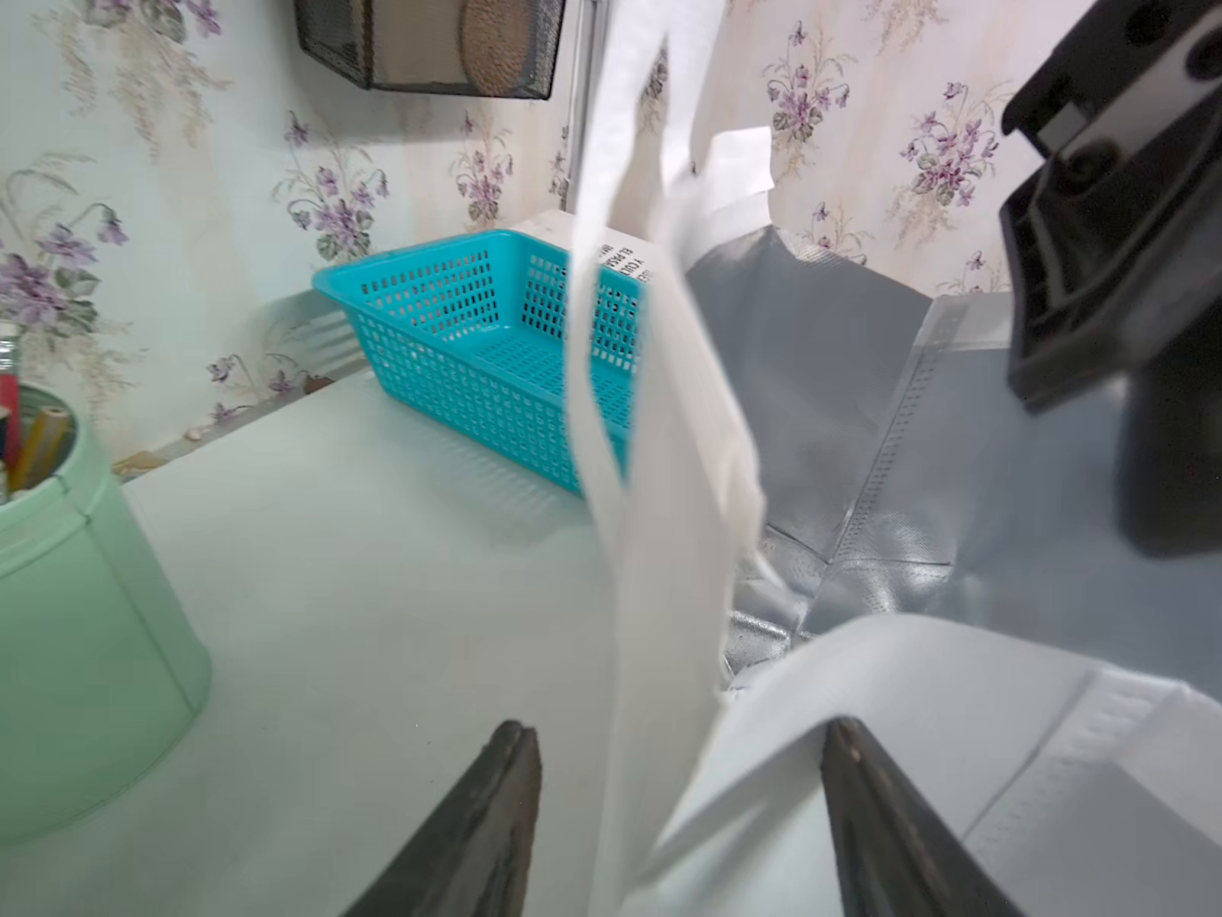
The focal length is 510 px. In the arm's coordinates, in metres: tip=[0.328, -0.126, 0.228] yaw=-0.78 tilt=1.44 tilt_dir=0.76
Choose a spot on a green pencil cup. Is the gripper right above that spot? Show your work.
Green pencil cup: pixel (87, 670)
Where the gripper would land: below the picture
Offset right in the picture ≈ -0.214 m
Offset up in the picture ≈ 0.074 m
Picture right, in the arm's axes = (cos(yaw), sin(yaw)) = (cos(-0.78), sin(-0.78)) = (0.711, -0.703)
Picture up, in the arm's axes = (-sin(yaw), cos(yaw)) = (0.703, 0.711)
Move = offset right × picture right + offset up × picture up = -0.214 × (0.711, -0.703) + 0.074 × (0.703, 0.711) = (-0.100, 0.203) m
Goal = tip + move = (0.328, -0.126) + (-0.100, 0.203) = (0.228, 0.077) m
Distance to move = √((-0.100)² + 0.203²) = 0.226 m
Lined up (within 0.02 m)? 0.226 ≥ 0.02, so no
